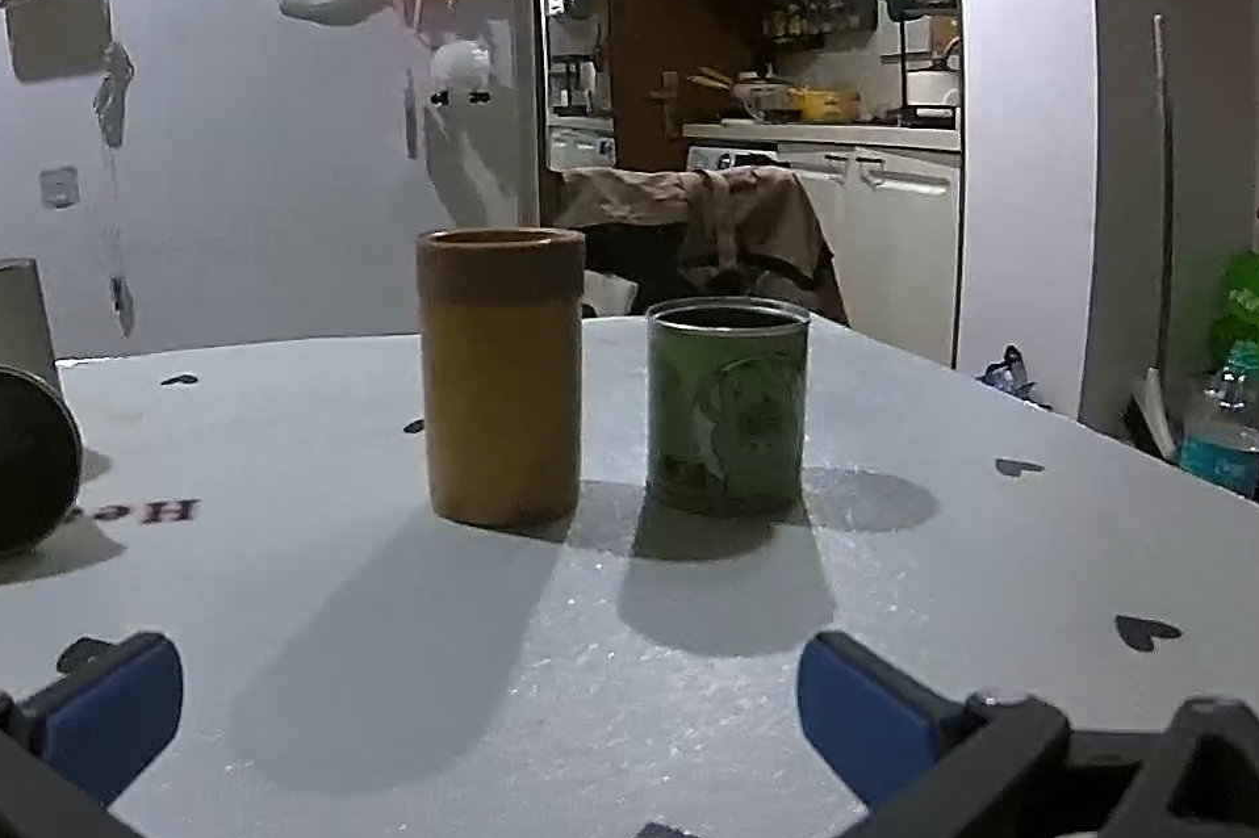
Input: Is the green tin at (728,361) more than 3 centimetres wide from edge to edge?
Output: Yes.
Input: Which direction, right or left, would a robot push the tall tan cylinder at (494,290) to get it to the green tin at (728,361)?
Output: Right.
